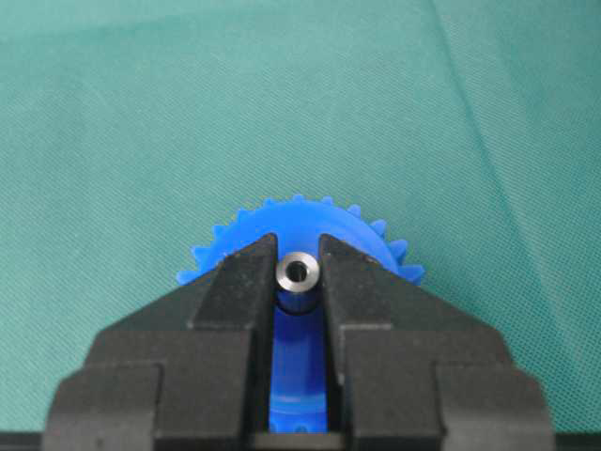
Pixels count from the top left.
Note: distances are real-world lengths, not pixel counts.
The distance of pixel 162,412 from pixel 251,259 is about 5 centimetres.
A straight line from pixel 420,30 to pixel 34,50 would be 18 centimetres long.
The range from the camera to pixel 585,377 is 20 centimetres.
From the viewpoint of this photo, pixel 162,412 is 8 centimetres away.
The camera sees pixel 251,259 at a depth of 13 centimetres.
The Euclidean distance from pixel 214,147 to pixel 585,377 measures 16 centimetres.
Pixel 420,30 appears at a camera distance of 28 centimetres.
